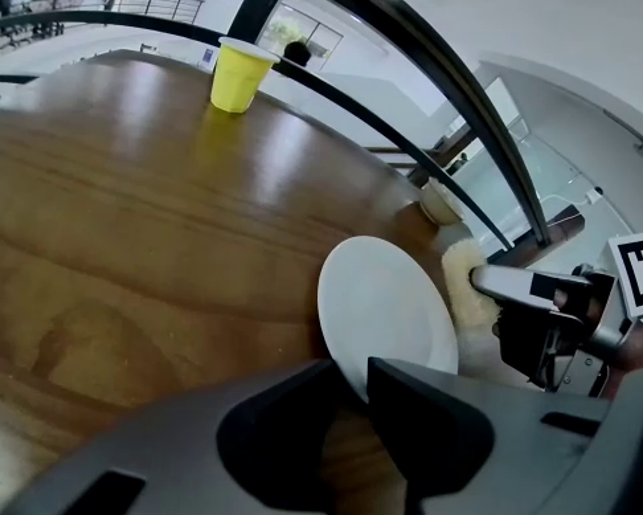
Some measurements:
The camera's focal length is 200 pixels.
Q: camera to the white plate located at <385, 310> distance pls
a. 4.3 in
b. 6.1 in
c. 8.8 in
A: b
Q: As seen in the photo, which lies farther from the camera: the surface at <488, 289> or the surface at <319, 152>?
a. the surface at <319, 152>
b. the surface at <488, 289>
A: a
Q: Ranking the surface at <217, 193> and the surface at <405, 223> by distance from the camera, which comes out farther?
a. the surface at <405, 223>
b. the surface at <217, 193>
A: a
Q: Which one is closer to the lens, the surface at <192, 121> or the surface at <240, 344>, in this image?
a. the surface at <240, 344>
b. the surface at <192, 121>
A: a
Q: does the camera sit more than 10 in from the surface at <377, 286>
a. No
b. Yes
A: a
